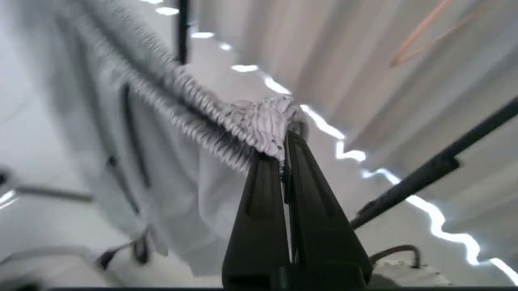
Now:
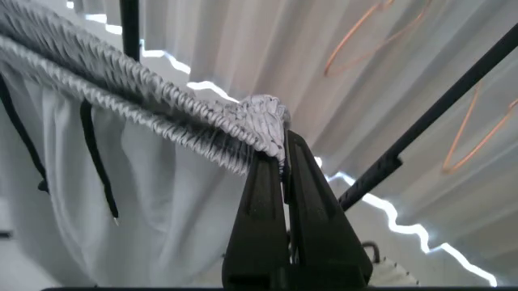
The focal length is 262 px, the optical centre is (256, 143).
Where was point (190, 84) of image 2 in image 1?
[236, 67]
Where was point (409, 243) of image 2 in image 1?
[453, 252]
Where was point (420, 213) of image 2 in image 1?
[472, 221]
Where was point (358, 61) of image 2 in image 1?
[417, 51]
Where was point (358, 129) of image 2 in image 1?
[408, 125]
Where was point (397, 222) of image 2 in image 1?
[443, 228]
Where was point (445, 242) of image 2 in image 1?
[496, 257]
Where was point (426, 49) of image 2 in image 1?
[503, 38]
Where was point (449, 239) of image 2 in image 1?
[502, 255]
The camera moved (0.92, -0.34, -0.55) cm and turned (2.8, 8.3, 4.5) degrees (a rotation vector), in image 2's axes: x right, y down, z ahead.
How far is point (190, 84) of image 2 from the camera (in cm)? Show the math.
In image 1: (236, 67)
Lens distortion: small
With the camera's turn undone = (236, 67) rotated by (-2.8, -8.3, -4.5) degrees = (192, 82)
Disparity in x = 192 - 190 = 2 px, too small to triangulate
Estimated depth: about 157.1 cm
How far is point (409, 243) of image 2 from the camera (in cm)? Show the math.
In image 1: (453, 252)
Lens distortion: small
With the camera's turn undone = (453, 252) rotated by (-2.8, -8.3, -4.5) degrees = (410, 243)
Disparity in x = 410 - 409 = 1 px, too small to triangulate
Estimated depth: about 129.6 cm
